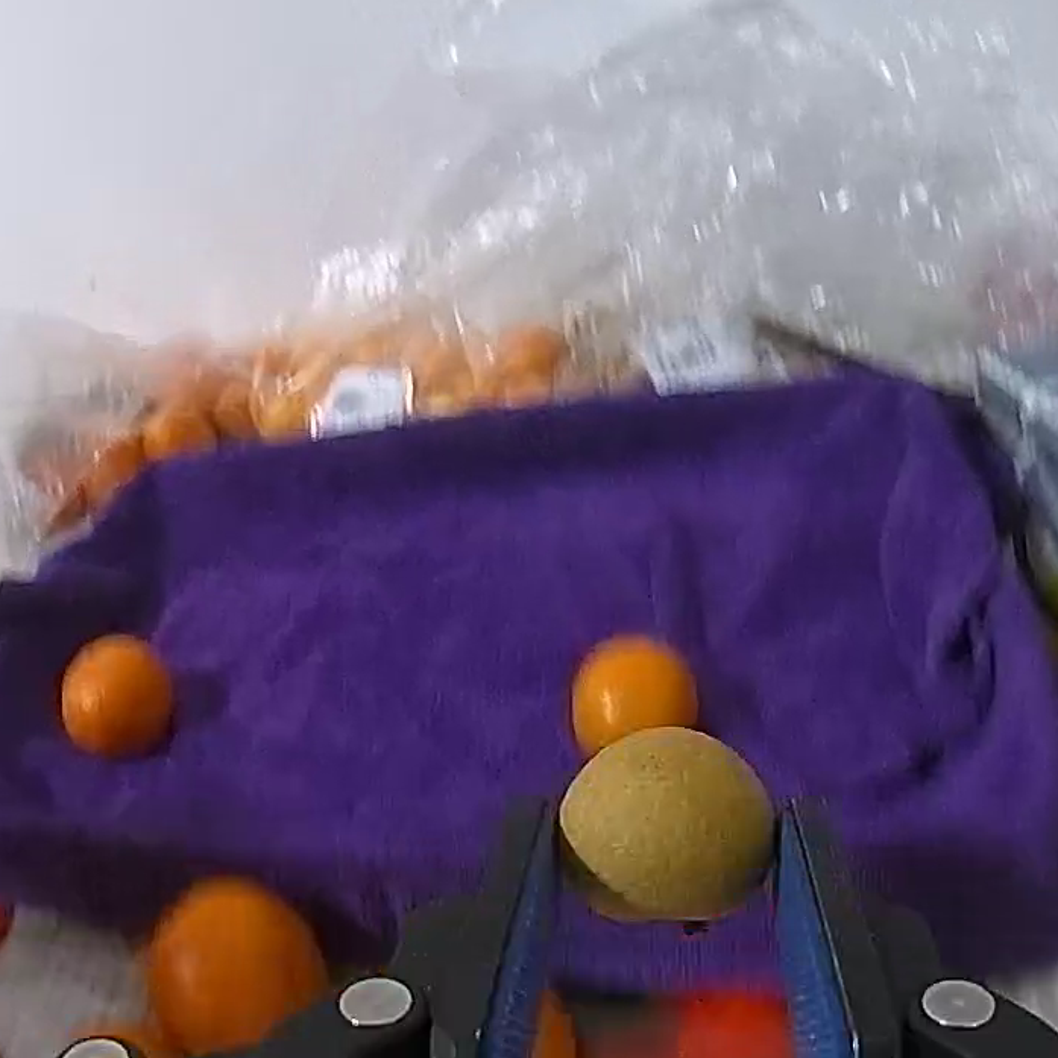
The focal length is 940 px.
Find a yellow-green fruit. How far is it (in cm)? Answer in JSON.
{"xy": [668, 828], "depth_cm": 11.3}
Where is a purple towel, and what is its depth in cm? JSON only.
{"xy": [374, 621], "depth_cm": 30.8}
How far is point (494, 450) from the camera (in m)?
0.35
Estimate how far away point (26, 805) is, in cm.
24.6
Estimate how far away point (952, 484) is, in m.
0.26
